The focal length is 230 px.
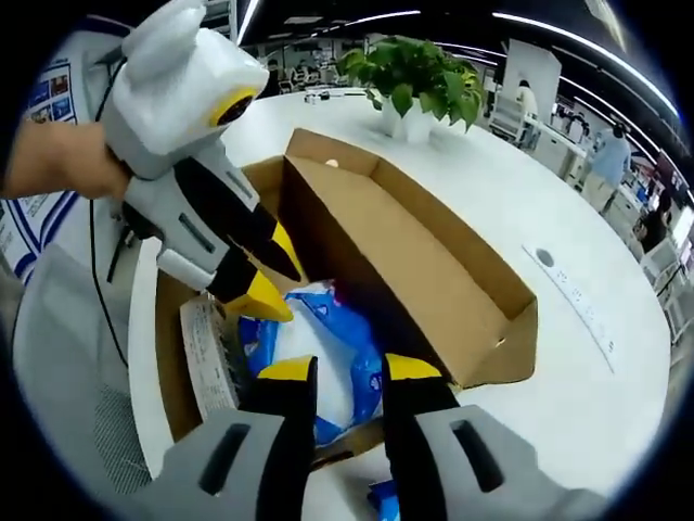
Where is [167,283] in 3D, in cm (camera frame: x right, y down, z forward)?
(-15.1, 2.3, 14.7)

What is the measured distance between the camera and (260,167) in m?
0.250

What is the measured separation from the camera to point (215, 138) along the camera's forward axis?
115mm

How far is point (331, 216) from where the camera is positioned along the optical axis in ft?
0.590

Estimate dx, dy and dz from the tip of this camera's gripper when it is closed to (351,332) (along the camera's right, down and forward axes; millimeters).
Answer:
(-9, -4, 21)

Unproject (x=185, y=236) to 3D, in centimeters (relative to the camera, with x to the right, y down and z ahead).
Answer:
(-8.0, -1.0, 9.2)

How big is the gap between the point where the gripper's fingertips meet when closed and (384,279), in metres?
0.044

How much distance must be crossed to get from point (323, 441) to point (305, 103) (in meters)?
1.190

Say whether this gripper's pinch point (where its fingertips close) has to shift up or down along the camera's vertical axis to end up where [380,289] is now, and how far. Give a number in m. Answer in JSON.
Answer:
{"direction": "up", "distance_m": 0.035}

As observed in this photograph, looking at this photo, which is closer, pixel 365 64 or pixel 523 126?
pixel 365 64

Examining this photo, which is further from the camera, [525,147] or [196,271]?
[525,147]

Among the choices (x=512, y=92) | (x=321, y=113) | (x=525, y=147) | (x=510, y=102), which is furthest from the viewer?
(x=512, y=92)

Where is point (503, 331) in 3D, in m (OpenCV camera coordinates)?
(0.140, 0.067, 0.164)

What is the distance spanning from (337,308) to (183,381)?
0.128m

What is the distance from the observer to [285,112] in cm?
79.4

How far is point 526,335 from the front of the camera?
0.113 m

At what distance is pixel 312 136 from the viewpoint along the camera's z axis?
0.866ft

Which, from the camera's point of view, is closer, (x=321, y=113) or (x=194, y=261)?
(x=194, y=261)

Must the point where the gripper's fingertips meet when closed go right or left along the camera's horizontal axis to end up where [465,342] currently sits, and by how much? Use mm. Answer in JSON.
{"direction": "right", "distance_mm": 63}

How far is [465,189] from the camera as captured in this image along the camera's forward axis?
383 mm

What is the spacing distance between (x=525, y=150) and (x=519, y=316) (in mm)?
3283

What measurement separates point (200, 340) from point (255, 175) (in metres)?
0.201

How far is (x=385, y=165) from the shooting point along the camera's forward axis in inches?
12.93

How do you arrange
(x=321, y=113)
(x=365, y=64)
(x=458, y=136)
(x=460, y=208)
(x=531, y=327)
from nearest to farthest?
(x=531, y=327)
(x=460, y=208)
(x=365, y=64)
(x=458, y=136)
(x=321, y=113)

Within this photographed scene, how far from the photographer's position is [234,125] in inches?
28.56

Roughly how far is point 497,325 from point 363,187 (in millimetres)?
226

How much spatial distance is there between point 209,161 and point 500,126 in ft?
10.863
